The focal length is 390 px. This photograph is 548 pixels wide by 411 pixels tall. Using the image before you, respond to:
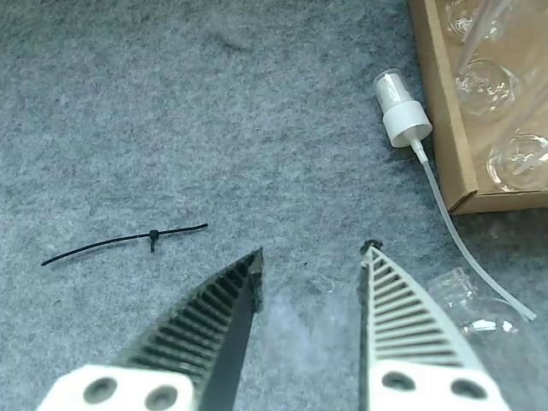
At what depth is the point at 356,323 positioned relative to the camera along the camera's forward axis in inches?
8.10

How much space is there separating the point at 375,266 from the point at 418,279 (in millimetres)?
98

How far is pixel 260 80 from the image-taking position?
0.832ft

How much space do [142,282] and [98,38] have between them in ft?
0.605

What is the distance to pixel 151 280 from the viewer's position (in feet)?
0.767

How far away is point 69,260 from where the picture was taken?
247 millimetres

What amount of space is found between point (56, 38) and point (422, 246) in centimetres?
30.1

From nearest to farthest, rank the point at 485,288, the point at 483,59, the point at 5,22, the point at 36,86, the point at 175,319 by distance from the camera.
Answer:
the point at 175,319
the point at 485,288
the point at 483,59
the point at 36,86
the point at 5,22

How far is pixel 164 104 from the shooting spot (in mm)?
263

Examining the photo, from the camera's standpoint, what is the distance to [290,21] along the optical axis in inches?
10.24

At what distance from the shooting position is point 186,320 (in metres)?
0.099

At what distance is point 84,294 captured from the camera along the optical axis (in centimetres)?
24.0

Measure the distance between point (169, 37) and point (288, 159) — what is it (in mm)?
130

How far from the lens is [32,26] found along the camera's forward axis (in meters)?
0.303

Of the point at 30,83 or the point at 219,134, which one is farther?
the point at 30,83

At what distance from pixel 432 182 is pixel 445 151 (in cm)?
2.3

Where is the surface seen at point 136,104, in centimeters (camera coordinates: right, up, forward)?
(-9.4, 7.0, 26.7)

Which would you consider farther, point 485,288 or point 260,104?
point 260,104

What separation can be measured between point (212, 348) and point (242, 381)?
133 mm

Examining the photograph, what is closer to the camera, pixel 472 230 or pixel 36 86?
pixel 472 230

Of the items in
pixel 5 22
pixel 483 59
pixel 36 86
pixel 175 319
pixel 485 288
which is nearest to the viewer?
pixel 175 319

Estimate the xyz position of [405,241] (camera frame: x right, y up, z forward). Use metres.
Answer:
(0.072, -0.020, 0.212)

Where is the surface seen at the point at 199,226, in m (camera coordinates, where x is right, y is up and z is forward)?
(-0.044, -0.013, 0.234)
